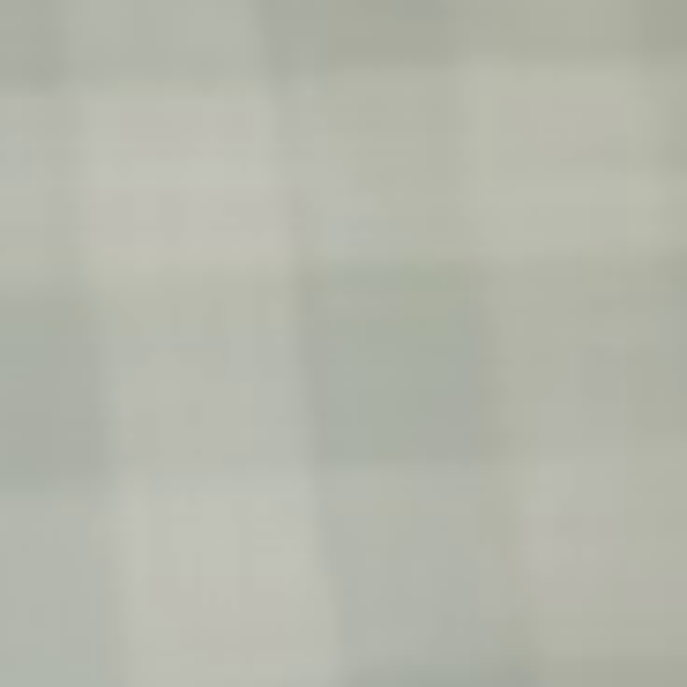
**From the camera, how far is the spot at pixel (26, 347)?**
Somewhere near 13.1 inches.

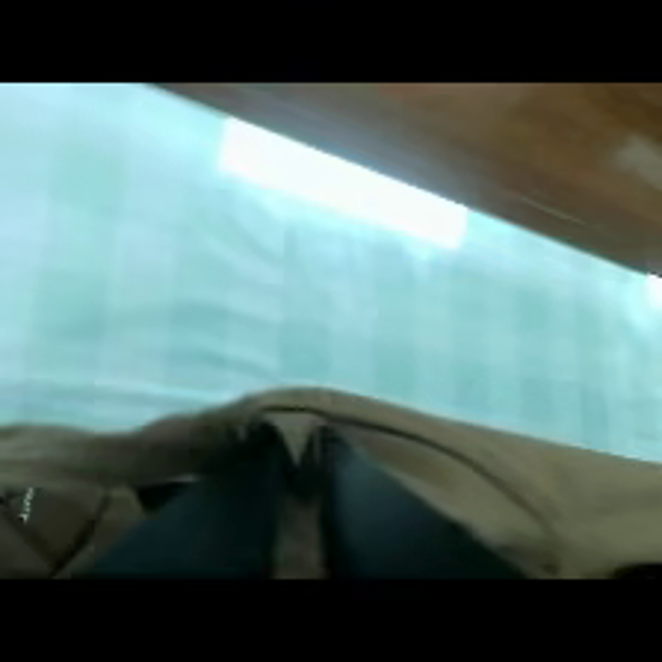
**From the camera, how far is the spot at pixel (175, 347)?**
Somewhere near 16.7 inches.

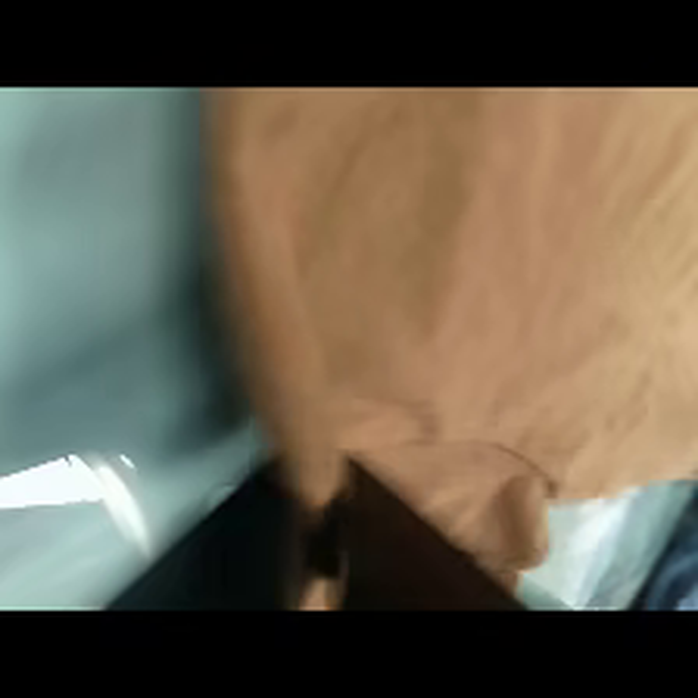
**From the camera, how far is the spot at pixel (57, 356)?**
Somewhere near 5.4 inches.

